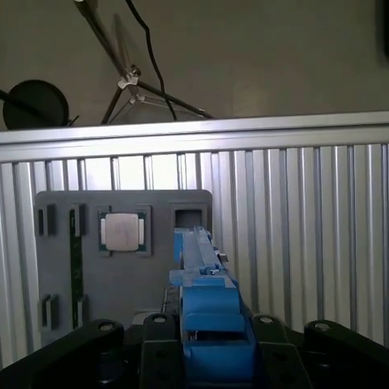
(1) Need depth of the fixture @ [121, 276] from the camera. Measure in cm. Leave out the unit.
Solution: 36.7
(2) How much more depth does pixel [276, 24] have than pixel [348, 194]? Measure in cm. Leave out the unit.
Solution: 79.6
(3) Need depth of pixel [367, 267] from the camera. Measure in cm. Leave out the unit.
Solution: 39.5
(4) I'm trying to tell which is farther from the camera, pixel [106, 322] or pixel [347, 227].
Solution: pixel [347, 227]
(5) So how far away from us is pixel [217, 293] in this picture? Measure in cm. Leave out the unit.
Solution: 11.5
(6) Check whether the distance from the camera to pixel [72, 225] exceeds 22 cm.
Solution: yes
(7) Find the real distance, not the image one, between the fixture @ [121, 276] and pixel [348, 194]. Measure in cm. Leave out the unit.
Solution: 28.7
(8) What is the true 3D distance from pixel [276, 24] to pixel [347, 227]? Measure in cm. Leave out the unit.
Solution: 104.1
